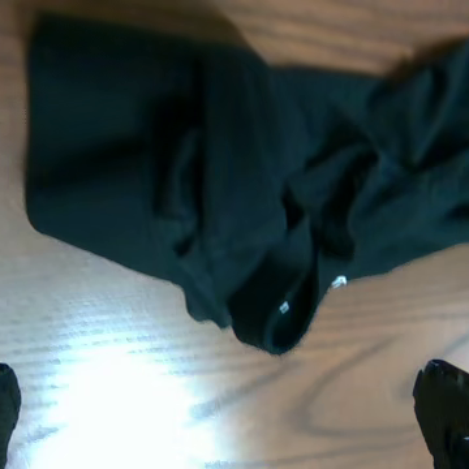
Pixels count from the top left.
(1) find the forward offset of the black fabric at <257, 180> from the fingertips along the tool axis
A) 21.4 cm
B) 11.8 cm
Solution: B)
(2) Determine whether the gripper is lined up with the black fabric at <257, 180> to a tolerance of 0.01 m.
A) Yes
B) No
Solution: B)
